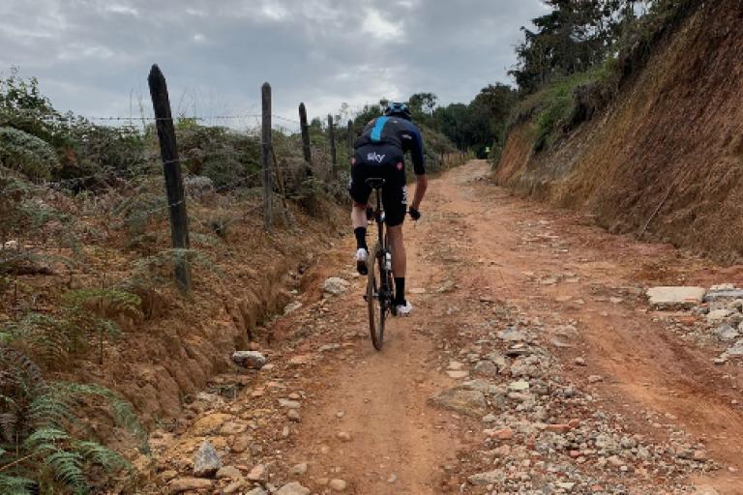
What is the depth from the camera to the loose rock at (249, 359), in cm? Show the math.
Edge pixels: (231, 358), (267, 360)
Real span parallel to the image plane ≈ 30.1 cm
Apparent span = sqrt((267 - 231)^2 + (360 - 358)^2) = 36 px
Focal length ≈ 550 px
Depth = focal length * real span / apparent span = 550 * 30.1 / 36 = 459.9 cm
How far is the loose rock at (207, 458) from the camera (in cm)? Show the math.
Edge pixels: (207, 440), (207, 477)
Real span parallel to the image plane ≈ 20.3 cm
Apparent span = 477 - 440 = 37 px
Depth = focal length * real span / apparent span = 550 * 20.3 / 37 = 301.8 cm
